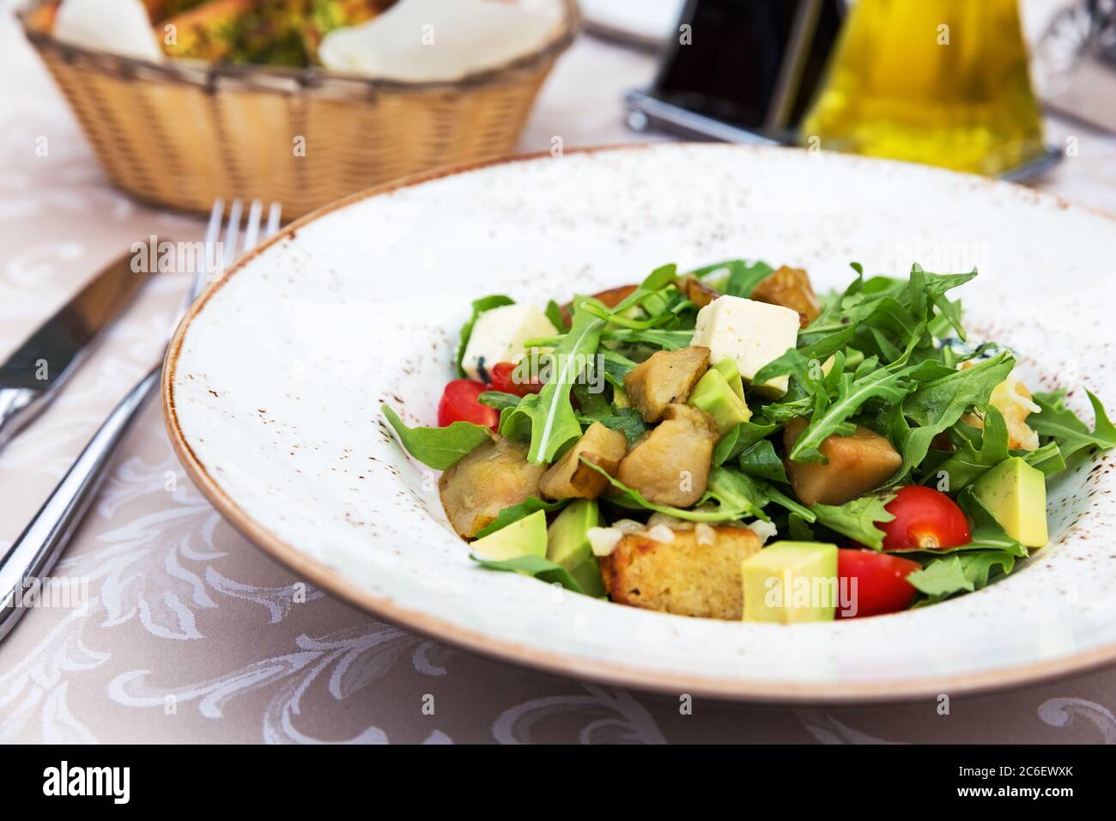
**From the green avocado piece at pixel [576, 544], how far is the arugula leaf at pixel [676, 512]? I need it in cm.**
2.6 centimetres.

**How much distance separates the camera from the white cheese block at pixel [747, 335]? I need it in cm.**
45.6 centimetres.

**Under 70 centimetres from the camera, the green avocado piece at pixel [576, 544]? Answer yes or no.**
Yes.

